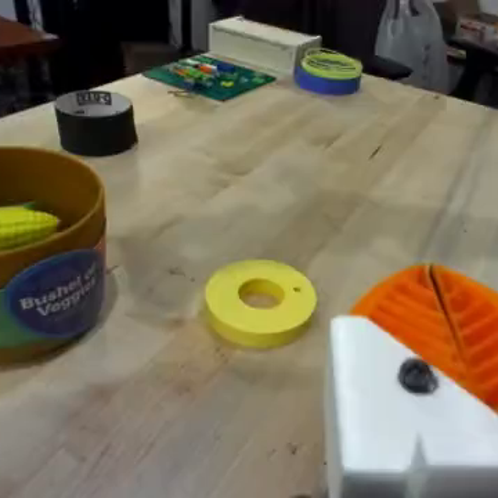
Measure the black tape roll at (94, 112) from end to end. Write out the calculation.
True size ≈ 8.1 cm
Edges: (58, 128), (132, 117)
Apparent size = √((132 - 58)² + (128 - 117)²) = 75 px
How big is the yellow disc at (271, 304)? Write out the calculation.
True size ≈ 8.5 cm
Edges: (206, 304), (316, 304)
Apparent size = 316 - 206 = 110 px
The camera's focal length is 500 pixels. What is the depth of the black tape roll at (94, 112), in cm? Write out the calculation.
Distance from the camera = focal length · true size / apparent size = 500 · 8.1 / 75 = 54.0 cm
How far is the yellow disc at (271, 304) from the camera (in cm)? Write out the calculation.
Distance from the camera = focal length · true size / apparent size = 500 · 8.5 / 110 = 38.6 cm
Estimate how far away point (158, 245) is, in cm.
46.2
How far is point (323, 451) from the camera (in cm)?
31.4
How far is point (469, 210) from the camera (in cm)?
59.0
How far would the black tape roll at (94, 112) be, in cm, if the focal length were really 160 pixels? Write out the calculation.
Distance from the camera = focal length · true size / apparent size = 160 · 8.1 / 75 = 17.3 cm
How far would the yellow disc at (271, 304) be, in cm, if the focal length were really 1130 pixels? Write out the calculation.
Distance from the camera = focal length · true size / apparent size = 1130 · 8.5 / 110 = 87.3 cm
